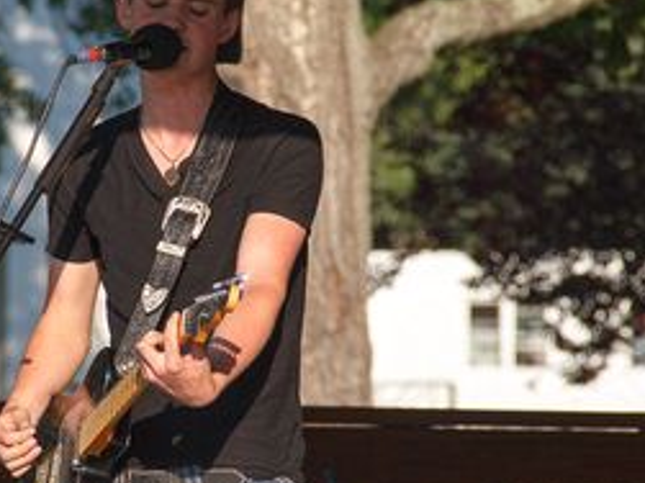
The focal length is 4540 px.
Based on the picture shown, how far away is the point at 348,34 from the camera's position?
78.7 ft

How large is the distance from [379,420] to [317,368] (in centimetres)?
1232

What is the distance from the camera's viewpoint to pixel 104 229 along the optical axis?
7.96 meters

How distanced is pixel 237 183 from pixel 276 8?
15.7 meters

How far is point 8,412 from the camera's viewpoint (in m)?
7.84

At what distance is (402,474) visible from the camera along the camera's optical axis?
11.3 metres

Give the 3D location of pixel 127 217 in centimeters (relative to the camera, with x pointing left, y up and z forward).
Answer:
(34, 4, 791)

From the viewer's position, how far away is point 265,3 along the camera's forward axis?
23.4m

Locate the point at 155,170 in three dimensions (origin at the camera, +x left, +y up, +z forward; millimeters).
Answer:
(291, 123, 7912)

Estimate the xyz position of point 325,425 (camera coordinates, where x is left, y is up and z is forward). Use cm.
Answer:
(-1, -46, 1128)

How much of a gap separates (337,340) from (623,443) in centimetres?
1221

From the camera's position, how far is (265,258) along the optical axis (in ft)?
24.7

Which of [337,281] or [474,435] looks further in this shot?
[337,281]

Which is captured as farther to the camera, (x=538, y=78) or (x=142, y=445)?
(x=538, y=78)

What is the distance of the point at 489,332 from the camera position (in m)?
54.5

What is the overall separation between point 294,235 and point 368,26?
25.6m

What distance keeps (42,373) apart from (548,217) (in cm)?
2359

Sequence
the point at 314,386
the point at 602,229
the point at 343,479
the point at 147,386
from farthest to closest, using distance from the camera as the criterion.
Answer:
the point at 602,229
the point at 314,386
the point at 343,479
the point at 147,386

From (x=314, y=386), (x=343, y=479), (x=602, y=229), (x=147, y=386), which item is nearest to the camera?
(x=147, y=386)

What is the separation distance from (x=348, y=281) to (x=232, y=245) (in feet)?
52.7

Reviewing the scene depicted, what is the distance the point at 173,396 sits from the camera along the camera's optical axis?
7.15m

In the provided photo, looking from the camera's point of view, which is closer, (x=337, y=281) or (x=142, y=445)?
(x=142, y=445)

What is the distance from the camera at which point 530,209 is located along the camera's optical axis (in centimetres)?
3170
